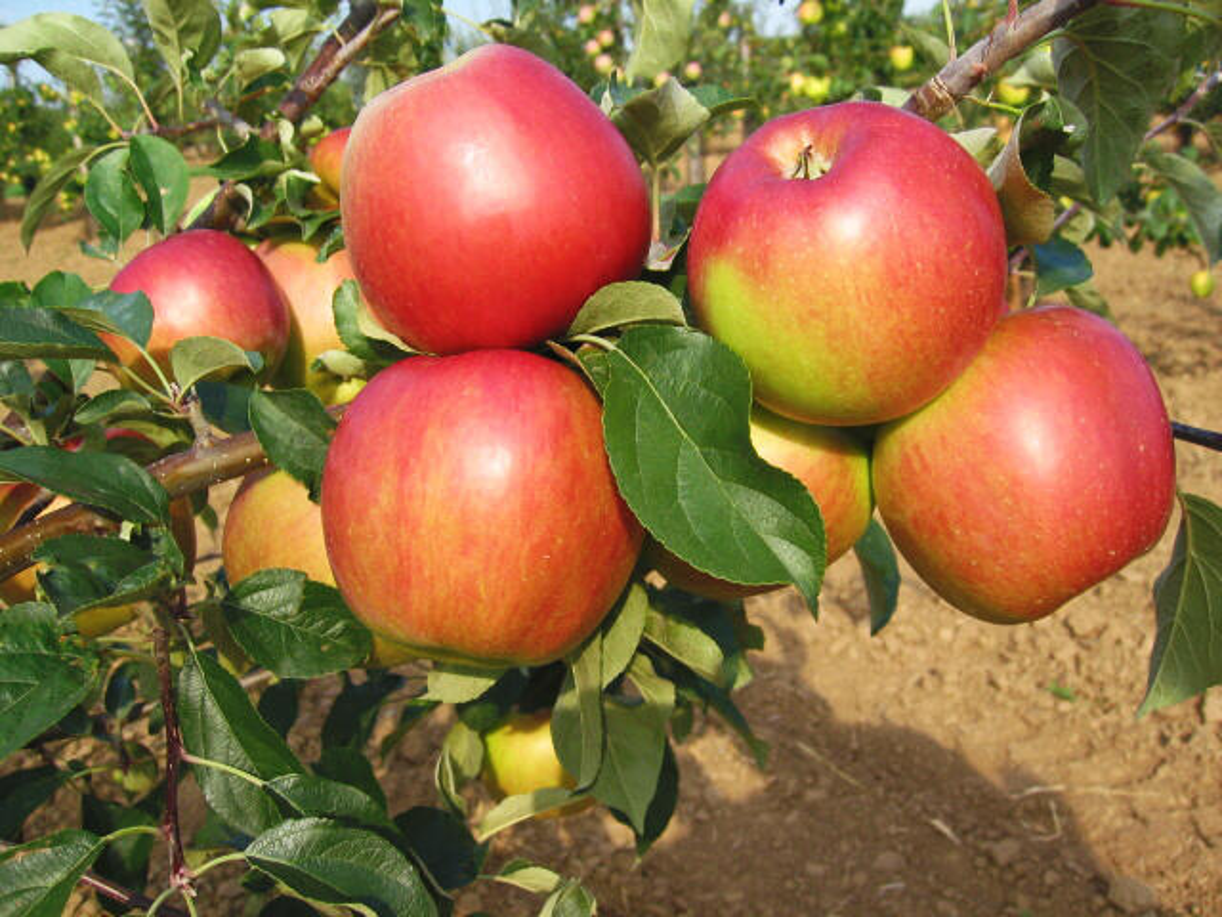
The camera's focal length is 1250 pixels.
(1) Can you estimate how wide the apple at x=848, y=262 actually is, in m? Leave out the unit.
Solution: 0.080
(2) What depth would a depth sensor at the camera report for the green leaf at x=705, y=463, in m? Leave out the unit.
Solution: 0.301
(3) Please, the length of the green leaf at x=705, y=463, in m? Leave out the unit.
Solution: 0.079
